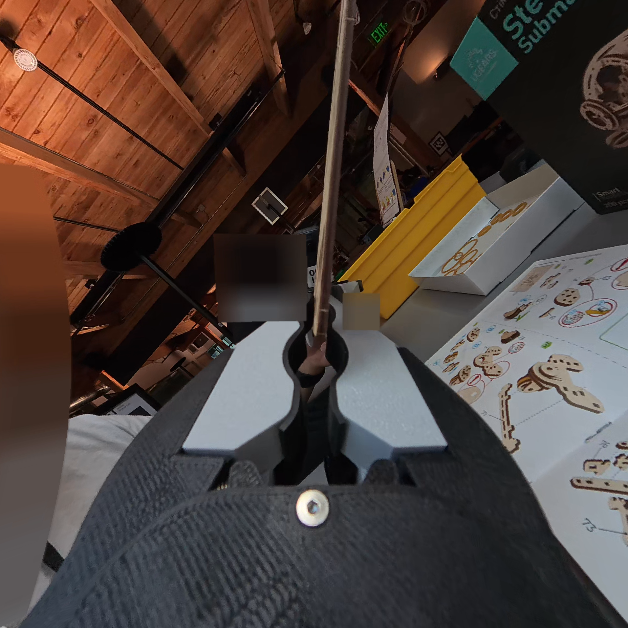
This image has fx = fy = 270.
Query: Give me the range from the camera to the table @ <421, 313>. Answer in metres.
Result: roughly 0.38 m
Query: Need depth of the spot at <228, 445> from the camera. Answer in metres.
Result: roughly 0.06 m
Query: From the camera, how far is the spot at <255, 368>, in metres?
Result: roughly 0.09 m
Query: Distance of the spot at <316, 154> from the lens, in metres?
Result: roughly 4.97 m
